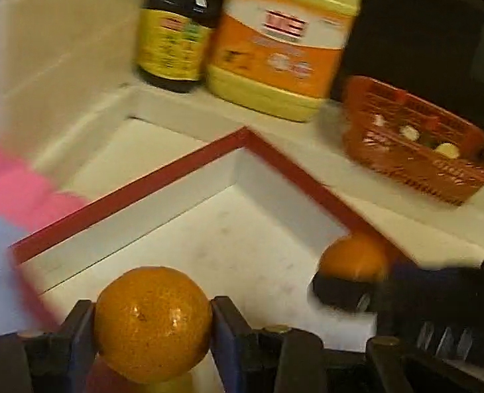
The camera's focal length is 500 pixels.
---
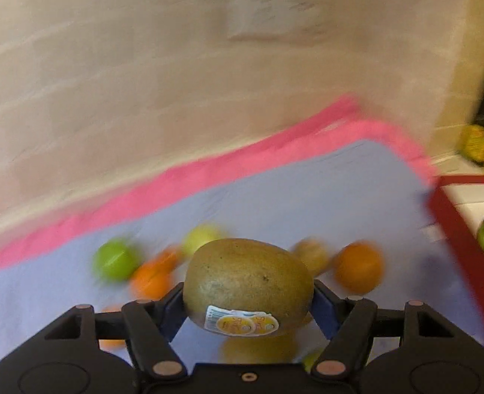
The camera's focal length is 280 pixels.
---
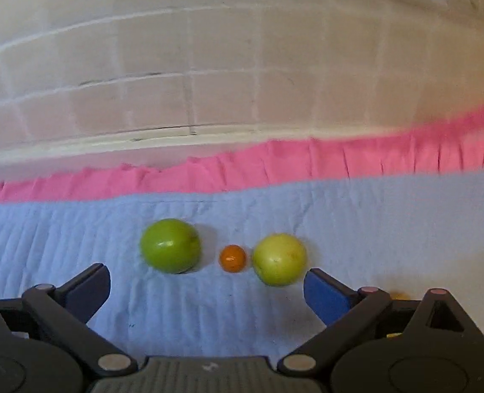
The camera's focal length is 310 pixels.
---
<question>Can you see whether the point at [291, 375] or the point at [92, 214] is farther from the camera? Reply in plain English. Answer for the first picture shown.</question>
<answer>Of the point at [291, 375] and the point at [92, 214], the one sitting further away is the point at [92, 214].</answer>
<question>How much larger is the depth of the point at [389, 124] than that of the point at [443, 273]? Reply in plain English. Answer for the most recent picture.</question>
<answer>The depth of the point at [389, 124] exceeds that of the point at [443, 273] by 12.5 cm.</answer>
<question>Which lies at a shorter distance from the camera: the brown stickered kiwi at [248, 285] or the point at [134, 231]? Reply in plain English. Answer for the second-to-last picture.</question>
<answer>Out of the brown stickered kiwi at [248, 285] and the point at [134, 231], closest to the camera is the brown stickered kiwi at [248, 285].</answer>
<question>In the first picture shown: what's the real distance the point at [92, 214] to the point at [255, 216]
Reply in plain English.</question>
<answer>The distance of the point at [92, 214] from the point at [255, 216] is about 16.0 cm.</answer>
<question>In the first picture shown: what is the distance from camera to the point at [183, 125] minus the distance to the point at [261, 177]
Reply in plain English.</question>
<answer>Measured from the camera, the point at [183, 125] sits behind the point at [261, 177] by 17.1 cm.</answer>
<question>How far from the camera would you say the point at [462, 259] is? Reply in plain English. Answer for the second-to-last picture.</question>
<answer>Relative to the camera, the point at [462, 259] sits at a depth of 30.2 cm.</answer>
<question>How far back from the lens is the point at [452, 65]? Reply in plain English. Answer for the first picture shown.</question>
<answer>The point at [452, 65] lies at roughly 57.7 cm from the camera.</answer>
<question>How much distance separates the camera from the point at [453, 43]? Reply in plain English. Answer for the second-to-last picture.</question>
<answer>The photo places the point at [453, 43] at a depth of 32.7 cm.</answer>
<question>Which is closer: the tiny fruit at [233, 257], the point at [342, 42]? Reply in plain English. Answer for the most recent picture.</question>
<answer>The tiny fruit at [233, 257] and the point at [342, 42] differ in depth, and the closer of them is the tiny fruit at [233, 257].</answer>
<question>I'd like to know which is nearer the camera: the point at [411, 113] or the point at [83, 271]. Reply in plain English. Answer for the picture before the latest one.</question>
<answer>Between the point at [411, 113] and the point at [83, 271], the one more in the foreground is the point at [83, 271].</answer>
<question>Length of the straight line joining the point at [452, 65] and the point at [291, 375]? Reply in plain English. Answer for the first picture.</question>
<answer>The distance of the point at [452, 65] from the point at [291, 375] is about 59.2 cm.</answer>
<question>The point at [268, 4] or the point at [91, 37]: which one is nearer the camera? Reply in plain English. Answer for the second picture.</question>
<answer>Weighing the point at [268, 4] against the point at [91, 37] for camera distance, the nearer is the point at [91, 37].</answer>
